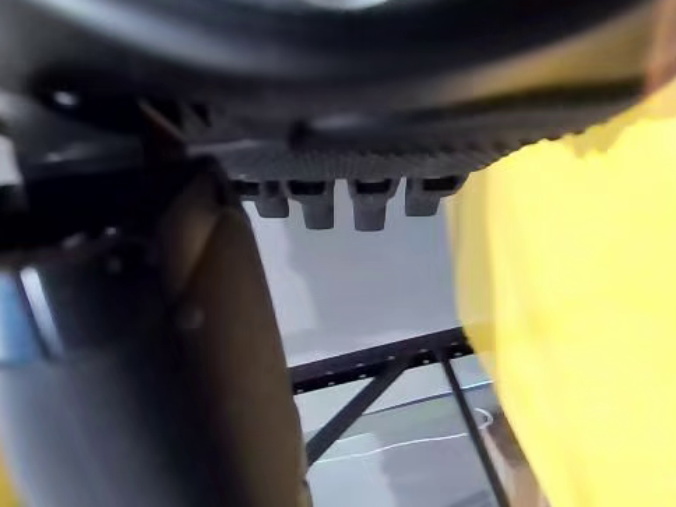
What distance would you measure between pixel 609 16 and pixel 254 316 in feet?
0.195

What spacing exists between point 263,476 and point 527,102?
0.219 feet

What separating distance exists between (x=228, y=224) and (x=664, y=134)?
0.188 m

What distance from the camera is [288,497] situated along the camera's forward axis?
68 millimetres

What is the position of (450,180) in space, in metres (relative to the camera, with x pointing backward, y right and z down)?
(-0.122, 0.031, -0.020)

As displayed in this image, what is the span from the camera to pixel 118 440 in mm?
44

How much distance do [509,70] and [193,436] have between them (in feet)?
0.202

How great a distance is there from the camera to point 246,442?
0.193 ft

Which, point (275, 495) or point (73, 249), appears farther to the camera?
point (275, 495)

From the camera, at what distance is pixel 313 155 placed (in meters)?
0.073

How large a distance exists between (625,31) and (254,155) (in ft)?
0.178

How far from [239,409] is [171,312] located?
0.065 ft

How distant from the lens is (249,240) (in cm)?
6.5

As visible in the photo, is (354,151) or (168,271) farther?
(354,151)

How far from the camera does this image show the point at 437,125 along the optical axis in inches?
2.58

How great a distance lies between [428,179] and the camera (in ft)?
0.376

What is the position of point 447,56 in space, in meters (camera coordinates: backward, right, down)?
(-0.055, 0.014, -0.024)

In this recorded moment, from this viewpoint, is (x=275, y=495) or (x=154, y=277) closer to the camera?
(x=154, y=277)

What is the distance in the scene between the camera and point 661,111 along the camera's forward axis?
6.83 inches

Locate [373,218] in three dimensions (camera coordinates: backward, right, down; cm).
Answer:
(-15.2, 1.3, -1.2)

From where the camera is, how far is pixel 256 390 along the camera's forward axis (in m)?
0.060
